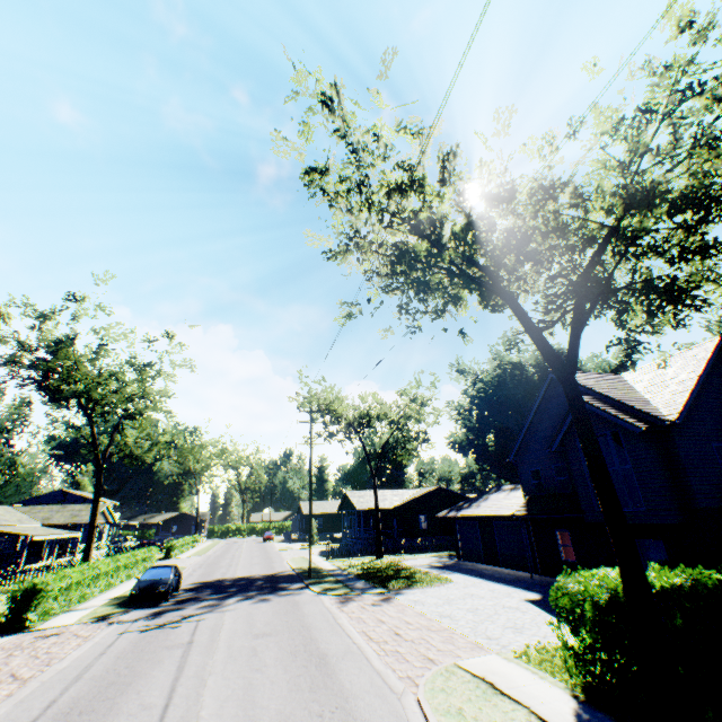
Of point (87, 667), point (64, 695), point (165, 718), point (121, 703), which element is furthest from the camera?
point (87, 667)

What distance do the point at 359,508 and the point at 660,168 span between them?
38675mm

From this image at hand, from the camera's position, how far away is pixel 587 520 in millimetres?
17797

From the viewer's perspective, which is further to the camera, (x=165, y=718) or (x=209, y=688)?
(x=209, y=688)

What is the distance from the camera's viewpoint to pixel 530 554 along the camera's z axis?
22.7 metres

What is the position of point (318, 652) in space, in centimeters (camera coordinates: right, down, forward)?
(-130, 897, 1110)

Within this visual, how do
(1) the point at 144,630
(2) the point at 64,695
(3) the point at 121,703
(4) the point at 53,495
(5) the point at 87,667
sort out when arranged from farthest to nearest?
1. (4) the point at 53,495
2. (1) the point at 144,630
3. (5) the point at 87,667
4. (2) the point at 64,695
5. (3) the point at 121,703

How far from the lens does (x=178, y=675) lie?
32.8 ft

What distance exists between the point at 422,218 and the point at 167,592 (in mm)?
22302

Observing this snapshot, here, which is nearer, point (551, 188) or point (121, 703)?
point (121, 703)

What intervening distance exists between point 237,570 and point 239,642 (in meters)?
20.7

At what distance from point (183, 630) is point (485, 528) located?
69.2ft

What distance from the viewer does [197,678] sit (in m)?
9.72

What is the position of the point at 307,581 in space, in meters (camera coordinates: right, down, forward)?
(-3.41, 14.03, 22.97)

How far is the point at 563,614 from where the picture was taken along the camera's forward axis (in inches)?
354

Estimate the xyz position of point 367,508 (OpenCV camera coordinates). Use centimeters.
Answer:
(71, 1680, 4119)

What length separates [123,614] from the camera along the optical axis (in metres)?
17.2

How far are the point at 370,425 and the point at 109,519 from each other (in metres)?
39.7

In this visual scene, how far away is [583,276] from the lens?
30.4 ft

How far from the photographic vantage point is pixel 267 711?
7.89 m

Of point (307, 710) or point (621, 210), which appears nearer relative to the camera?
point (307, 710)

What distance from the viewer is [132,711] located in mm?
8156

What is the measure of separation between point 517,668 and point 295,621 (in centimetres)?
903
